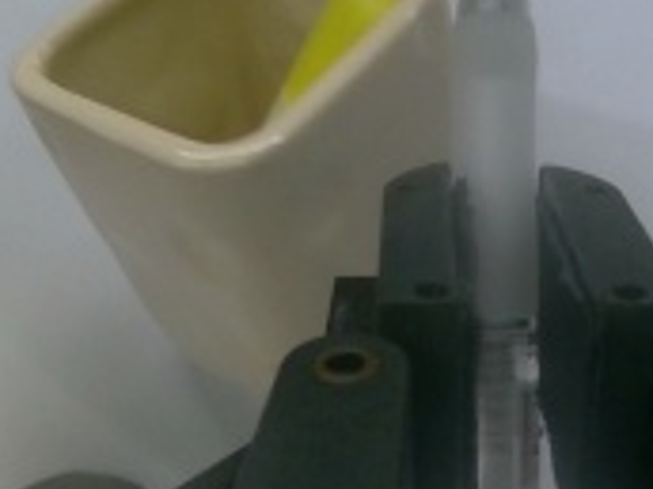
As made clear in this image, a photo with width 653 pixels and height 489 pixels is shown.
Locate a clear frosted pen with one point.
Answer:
(491, 89)

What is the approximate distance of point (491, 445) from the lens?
87 mm

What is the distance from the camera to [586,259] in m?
0.077

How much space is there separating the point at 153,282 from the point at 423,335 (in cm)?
14.7

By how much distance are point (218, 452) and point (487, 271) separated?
0.535 feet

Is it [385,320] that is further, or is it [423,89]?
[423,89]

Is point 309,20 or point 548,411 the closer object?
point 548,411

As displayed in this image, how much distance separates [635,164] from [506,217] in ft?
0.657

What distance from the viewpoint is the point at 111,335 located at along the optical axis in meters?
0.274

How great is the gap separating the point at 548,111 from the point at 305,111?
166 mm

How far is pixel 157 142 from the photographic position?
15.9 cm

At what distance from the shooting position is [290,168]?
15.8 centimetres

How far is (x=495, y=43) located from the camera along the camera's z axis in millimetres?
90

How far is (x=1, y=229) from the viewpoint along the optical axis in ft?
1.051

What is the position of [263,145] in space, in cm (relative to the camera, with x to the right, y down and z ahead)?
(-1.1, -1.8, 15.3)

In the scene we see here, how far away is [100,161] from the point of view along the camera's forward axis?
0.175 meters

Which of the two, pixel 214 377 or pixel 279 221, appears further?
pixel 214 377

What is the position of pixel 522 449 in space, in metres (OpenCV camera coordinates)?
(0.021, 0.022, 0.088)
